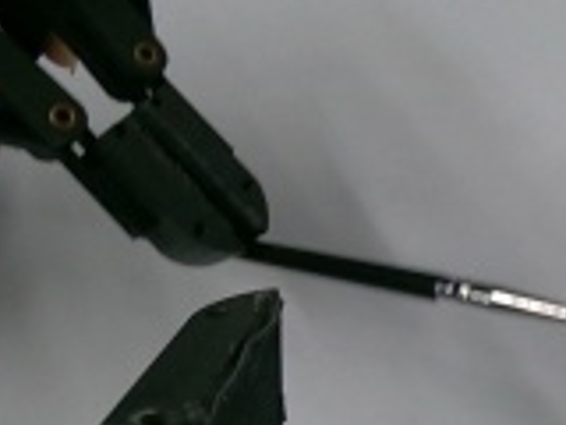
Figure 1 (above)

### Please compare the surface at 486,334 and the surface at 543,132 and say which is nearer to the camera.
The surface at 486,334, by the look of it.

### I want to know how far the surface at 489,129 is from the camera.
I'd estimate 26.7 centimeters.

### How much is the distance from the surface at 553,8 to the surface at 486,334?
About 15.5 centimeters apart.

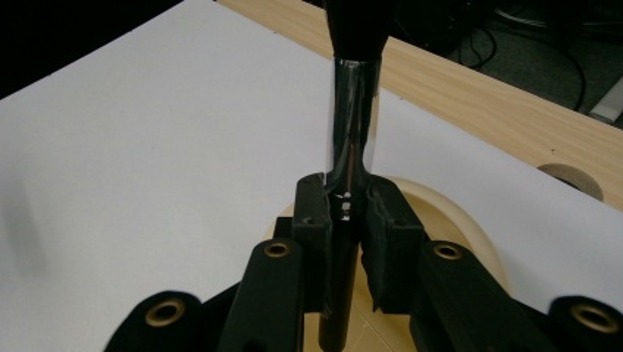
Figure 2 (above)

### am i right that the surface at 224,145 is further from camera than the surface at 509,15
no

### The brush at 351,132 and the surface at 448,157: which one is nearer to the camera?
The brush at 351,132 is nearer the lens.

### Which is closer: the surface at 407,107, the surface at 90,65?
Should be the surface at 407,107.

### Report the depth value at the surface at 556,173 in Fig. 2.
Somewhere near 25.2 centimeters.

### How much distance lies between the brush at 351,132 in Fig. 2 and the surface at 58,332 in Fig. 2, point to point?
Estimated: 27.0 centimeters.

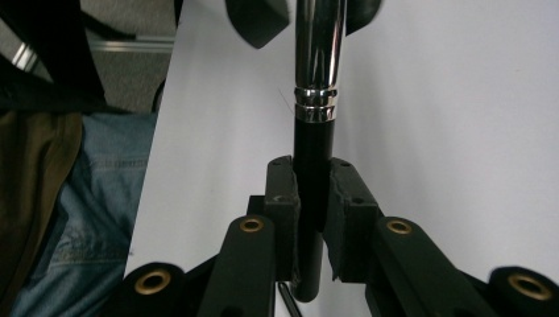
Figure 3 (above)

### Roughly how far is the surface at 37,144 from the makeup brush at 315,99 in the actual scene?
approx 28.9 centimeters

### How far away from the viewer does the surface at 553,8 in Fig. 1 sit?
Around 30.1 centimeters.

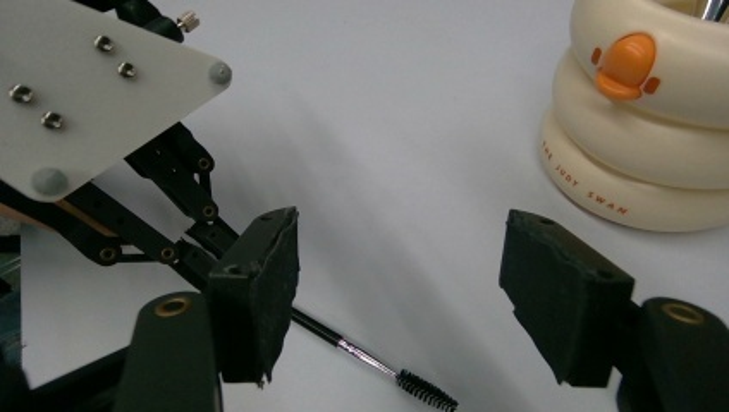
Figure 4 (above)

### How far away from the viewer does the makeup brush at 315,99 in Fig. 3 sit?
That's 8.1 centimeters.

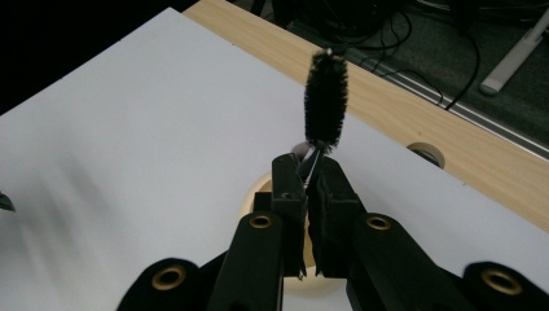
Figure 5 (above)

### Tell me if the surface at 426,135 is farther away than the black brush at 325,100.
yes

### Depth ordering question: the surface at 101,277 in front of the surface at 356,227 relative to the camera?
no

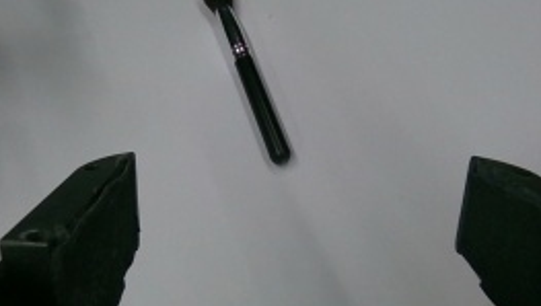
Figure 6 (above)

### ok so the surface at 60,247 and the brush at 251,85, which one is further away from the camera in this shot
The brush at 251,85 sits farther back.

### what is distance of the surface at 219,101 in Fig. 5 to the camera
It's roughly 41.7 centimeters from the lens.

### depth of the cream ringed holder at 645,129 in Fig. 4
13.7 centimeters or so.

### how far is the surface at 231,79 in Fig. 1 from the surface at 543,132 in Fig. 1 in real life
It's about 14.0 centimeters.

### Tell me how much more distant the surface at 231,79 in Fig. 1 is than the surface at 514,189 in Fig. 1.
Estimated 9.5 centimeters.

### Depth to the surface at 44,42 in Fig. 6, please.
Depth: 29.3 centimeters.

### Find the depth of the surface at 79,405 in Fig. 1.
About 24.9 centimeters.

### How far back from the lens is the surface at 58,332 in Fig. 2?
22.8 centimeters.

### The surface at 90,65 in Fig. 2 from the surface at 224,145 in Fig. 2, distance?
My estimate is 28.4 centimeters.

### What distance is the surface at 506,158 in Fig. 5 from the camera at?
It's roughly 33.0 centimeters from the lens.

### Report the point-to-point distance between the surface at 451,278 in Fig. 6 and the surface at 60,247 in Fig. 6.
Roughly 19.5 centimeters.

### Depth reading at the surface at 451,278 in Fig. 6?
Roughly 21.4 centimeters from the viewpoint.

